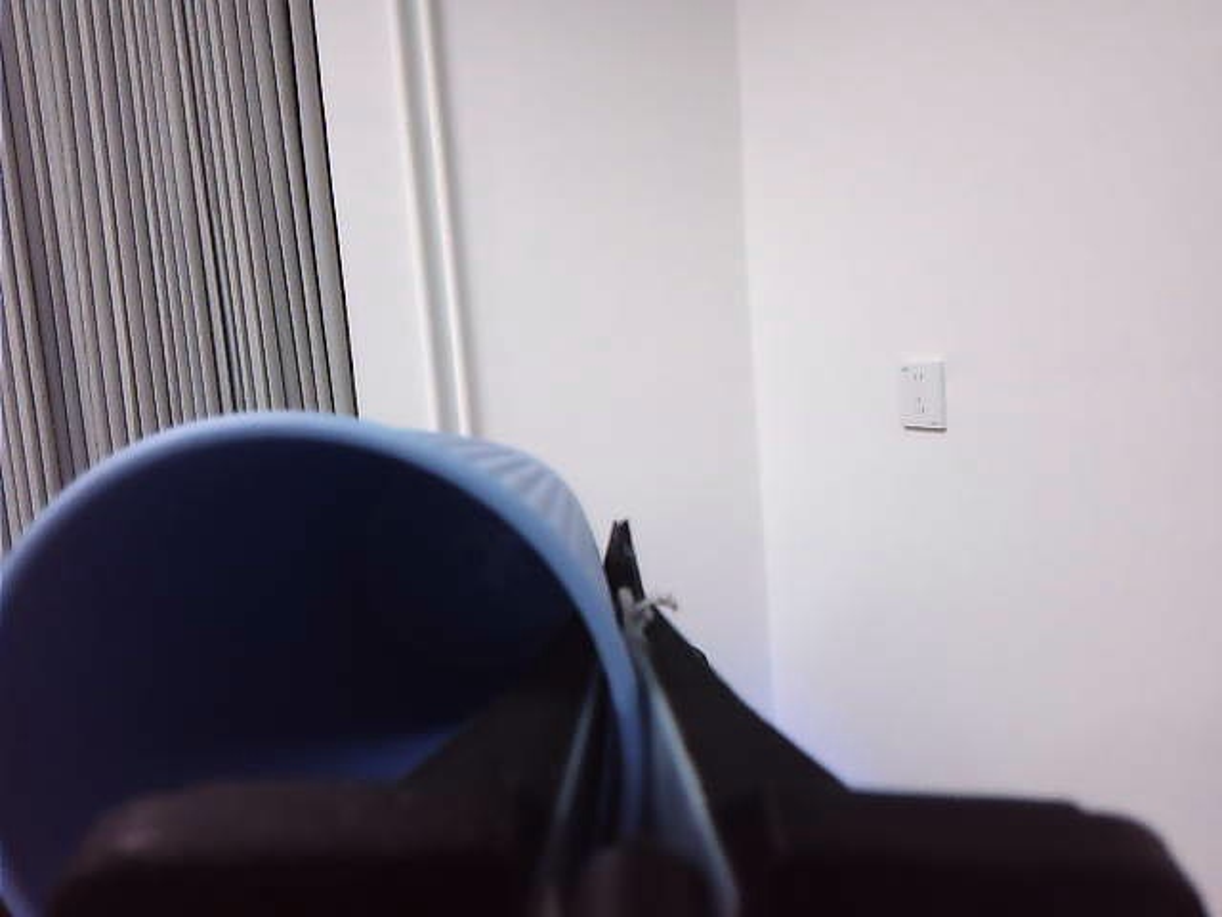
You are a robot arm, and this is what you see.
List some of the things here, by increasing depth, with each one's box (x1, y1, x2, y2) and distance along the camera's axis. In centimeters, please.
white wall socket: [899, 359, 947, 430], 112.0 cm
gray curtain: [0, 0, 355, 548], 128.7 cm
white pipe: [399, 0, 475, 436], 134.2 cm

